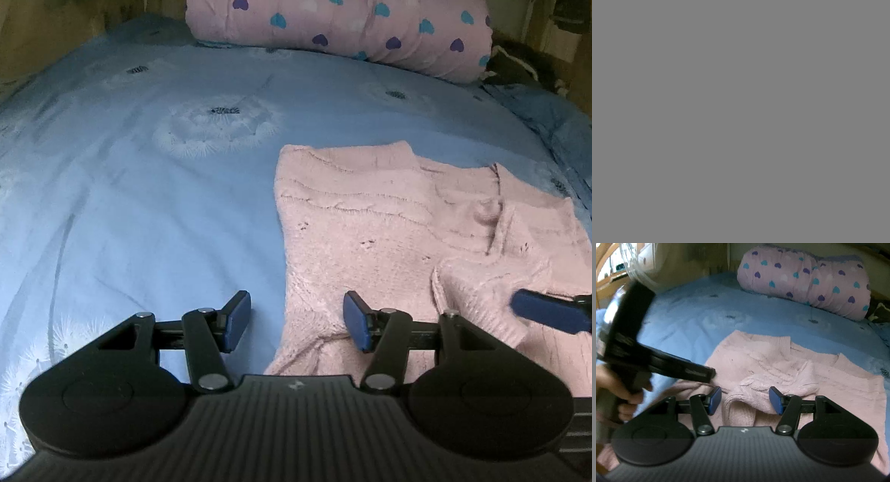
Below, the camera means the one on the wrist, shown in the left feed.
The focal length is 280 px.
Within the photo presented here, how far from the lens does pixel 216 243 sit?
21.0 cm

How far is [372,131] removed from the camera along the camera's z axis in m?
0.344

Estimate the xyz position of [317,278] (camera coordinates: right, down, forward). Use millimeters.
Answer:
(13, 23, 174)

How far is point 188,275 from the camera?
18.9 cm

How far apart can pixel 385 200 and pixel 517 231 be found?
12.1 centimetres

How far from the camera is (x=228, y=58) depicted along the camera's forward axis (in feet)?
1.805

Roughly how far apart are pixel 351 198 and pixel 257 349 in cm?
13.1

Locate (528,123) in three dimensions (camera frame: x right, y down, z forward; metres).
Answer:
(0.658, -0.322, 0.542)

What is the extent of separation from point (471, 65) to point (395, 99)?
36.0cm

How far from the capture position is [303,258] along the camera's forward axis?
0.183 m

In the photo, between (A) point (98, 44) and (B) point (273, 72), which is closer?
(B) point (273, 72)

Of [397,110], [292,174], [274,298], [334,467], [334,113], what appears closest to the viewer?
[334,467]

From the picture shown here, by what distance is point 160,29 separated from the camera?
845mm

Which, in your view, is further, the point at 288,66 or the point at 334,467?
the point at 288,66

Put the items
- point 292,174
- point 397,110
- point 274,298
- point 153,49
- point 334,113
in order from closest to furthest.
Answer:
point 274,298, point 292,174, point 334,113, point 397,110, point 153,49

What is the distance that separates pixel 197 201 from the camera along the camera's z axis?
23.7cm

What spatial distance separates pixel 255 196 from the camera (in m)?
0.246

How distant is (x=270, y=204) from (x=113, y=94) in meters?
0.432

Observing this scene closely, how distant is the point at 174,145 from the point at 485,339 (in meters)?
0.327

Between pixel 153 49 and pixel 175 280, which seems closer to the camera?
pixel 175 280

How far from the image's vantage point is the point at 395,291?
174mm

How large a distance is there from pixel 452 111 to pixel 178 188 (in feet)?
1.793

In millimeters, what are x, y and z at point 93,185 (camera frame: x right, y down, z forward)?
(-218, -57, 243)
